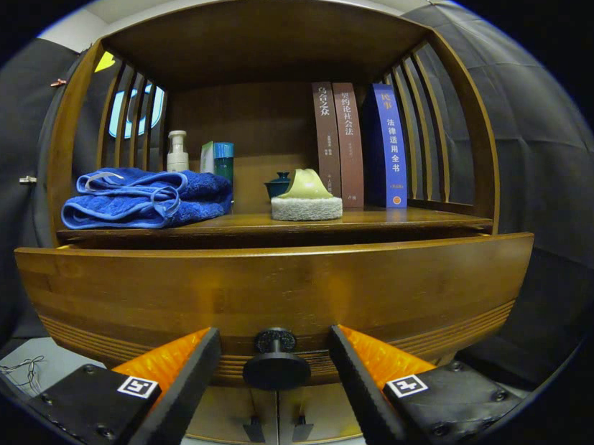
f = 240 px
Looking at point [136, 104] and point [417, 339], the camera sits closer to point [417, 339].
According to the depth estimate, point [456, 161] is 0.73 meters from the camera.
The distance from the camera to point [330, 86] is 0.36 meters.
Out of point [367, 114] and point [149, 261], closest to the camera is point [149, 261].
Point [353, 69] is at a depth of 0.42 meters.
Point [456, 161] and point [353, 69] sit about 0.58 meters from each other.
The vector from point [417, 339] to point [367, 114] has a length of 0.44 meters.
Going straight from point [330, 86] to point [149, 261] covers 0.42 meters.
